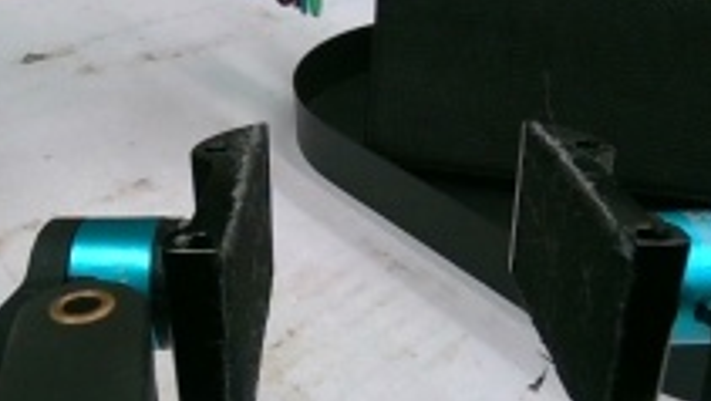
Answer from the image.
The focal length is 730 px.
Let me know the depth of the pouch located at <614, 75>. Reply in plain English.

Depth: 0.311 m.

Which is the closer of the two, point <480, 173> or point <692, 237>? Reply in plain English.

It's point <692, 237>.

Is point <247, 146> or is point <402, 62> the farther one from the camera? Reply in plain English.

The more distant is point <402, 62>.

How far off is point <92, 230> from whoever took this picture? Reply in plain English.

Maybe 0.090 m.

Please report the distance between the lens and point <224, 389>. Reply in plain English.

I'd say 0.086 m.

Compute the depth of point <480, 92> in camera coordinates. Reply in plain English.

It's about 0.326 m away.

